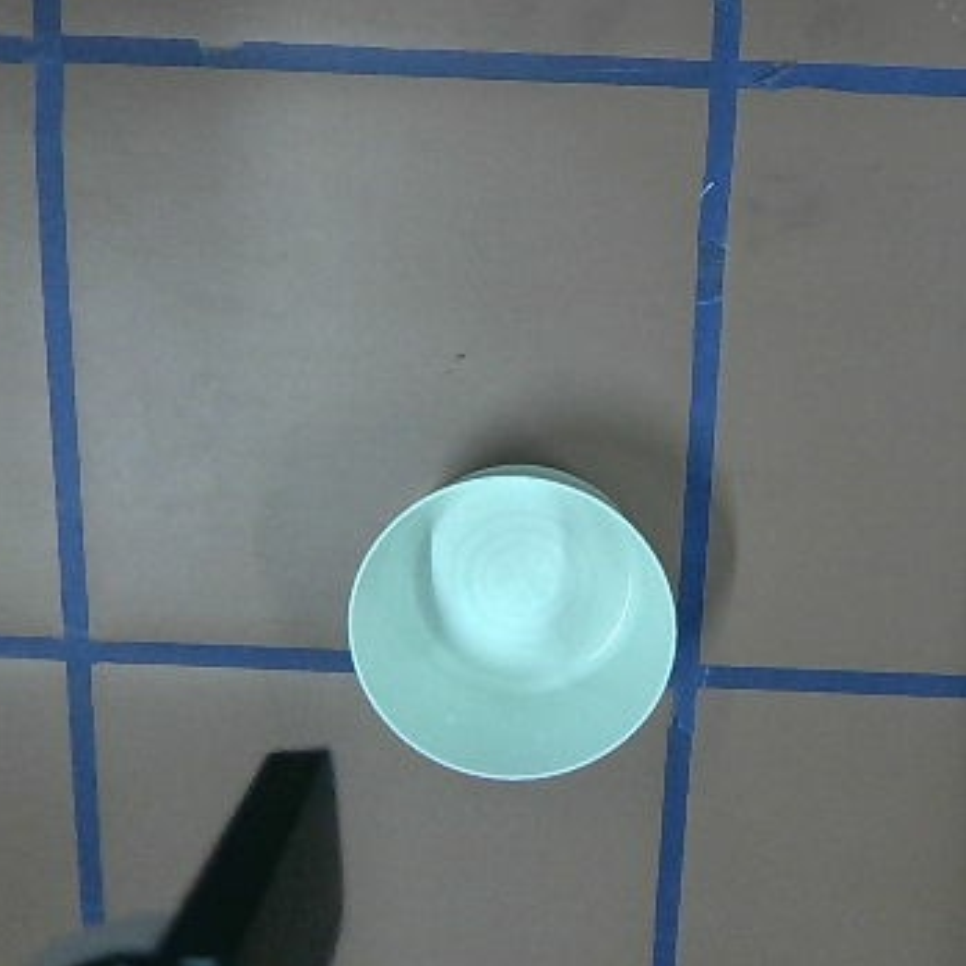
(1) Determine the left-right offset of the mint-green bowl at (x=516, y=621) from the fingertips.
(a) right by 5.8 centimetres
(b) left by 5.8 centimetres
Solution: b
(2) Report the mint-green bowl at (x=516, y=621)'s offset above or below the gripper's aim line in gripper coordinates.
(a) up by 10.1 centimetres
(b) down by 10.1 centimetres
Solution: b
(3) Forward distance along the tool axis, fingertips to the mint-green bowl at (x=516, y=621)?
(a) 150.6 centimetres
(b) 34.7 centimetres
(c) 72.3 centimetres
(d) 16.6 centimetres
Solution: b
